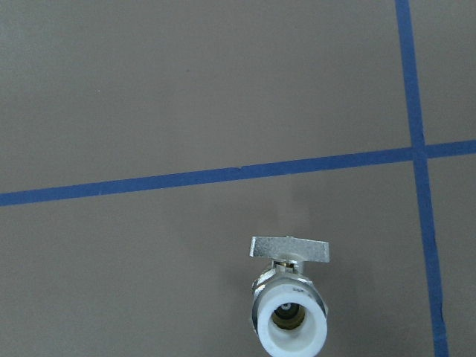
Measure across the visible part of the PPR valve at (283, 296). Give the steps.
Actual span ~ 3.7 cm
Edge pixels: (253, 296), (320, 296)
Apparent span = 320 - 253 = 67 px
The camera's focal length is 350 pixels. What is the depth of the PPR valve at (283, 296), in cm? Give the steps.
Depth = focal length * actual span / apparent span = 350 * 3.7 / 67 = 19.3 cm
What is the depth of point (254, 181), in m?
0.267
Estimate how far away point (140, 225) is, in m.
0.272
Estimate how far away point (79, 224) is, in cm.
27.5
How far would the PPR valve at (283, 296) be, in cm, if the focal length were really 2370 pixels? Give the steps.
Depth = focal length * actual span / apparent span = 2370 * 3.7 / 67 = 130.9 cm
